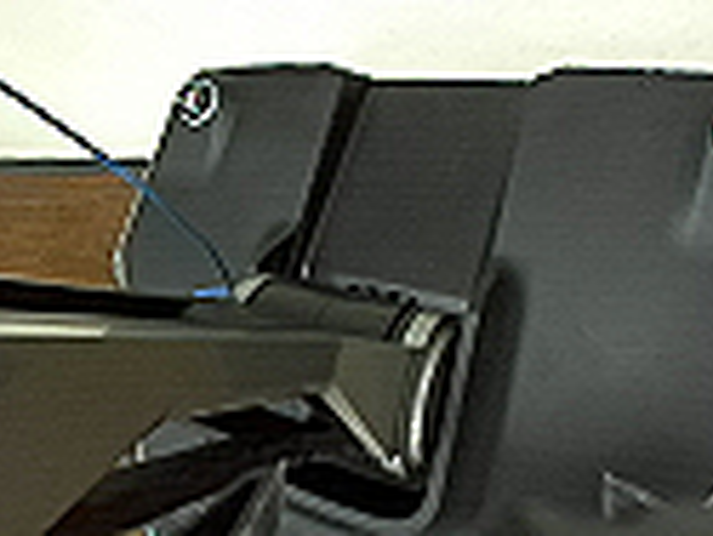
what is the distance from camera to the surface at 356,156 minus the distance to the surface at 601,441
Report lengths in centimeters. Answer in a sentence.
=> The camera's distance to the surface at 356,156 is greater than its distance to the surface at 601,441 by 19 cm.
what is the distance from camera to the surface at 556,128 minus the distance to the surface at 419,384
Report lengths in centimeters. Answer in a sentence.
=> The camera's distance to the surface at 556,128 is greater than its distance to the surface at 419,384 by 9 cm.
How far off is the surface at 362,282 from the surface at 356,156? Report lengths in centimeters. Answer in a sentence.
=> A string stretched from the surface at 356,156 to the surface at 362,282 would measure 14 cm.
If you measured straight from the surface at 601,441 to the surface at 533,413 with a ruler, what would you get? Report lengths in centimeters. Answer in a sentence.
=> Measured in 3D, the distance from the surface at 601,441 to the surface at 533,413 is 5 cm.
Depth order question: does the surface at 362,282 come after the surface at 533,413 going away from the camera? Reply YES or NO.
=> YES
